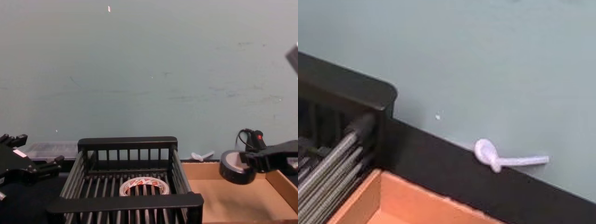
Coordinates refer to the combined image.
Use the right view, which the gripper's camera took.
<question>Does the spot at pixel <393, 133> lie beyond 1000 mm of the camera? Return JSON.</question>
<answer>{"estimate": false}</answer>
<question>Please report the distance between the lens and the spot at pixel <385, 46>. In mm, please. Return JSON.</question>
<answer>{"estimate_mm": 415}</answer>
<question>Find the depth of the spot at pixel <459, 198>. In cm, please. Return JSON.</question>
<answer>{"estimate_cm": 36.6}</answer>
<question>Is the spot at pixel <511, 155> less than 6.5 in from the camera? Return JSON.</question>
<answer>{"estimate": false}</answer>
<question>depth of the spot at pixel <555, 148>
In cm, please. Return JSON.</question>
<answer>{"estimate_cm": 38.6}</answer>
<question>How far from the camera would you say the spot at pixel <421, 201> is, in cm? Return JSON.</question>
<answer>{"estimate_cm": 31.9}</answer>
